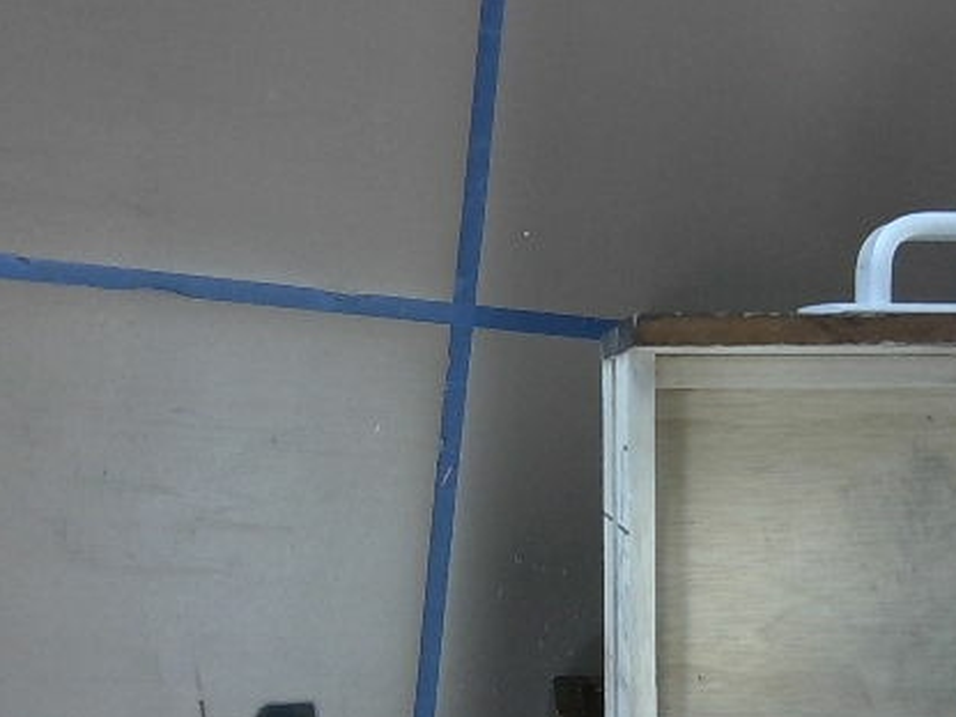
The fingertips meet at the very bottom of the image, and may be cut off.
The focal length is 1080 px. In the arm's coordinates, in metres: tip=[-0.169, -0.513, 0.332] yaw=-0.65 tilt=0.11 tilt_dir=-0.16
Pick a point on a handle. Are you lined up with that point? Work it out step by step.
Handle: at (924, 224)
Spot straight below the gripper: (535, 423)
Offset right in the picture ≈ 0.120 m
Offset up in the picture ≈ 0.079 m
Picture right, in the arm's axes = (cos(yaw), sin(yaw)) = (cos(-0.65), sin(-0.65)) = (0.796, -0.605)
Picture up, in the arm's axes = (-sin(yaw), cos(yaw)) = (0.605, 0.796)
Move = offset right × picture right + offset up × picture up = 0.120 × (0.796, -0.605) + 0.079 × (0.605, 0.796) = (0.143, -0.010) m
Goal = tip + move = (-0.169, -0.513) + (0.143, -0.010) = (-0.026, -0.523) m
Length of the move = √(0.143² + (-0.010)²) = 0.143 m
Lined up (within 0.02 m)? 0.143 ≥ 0.02, so no
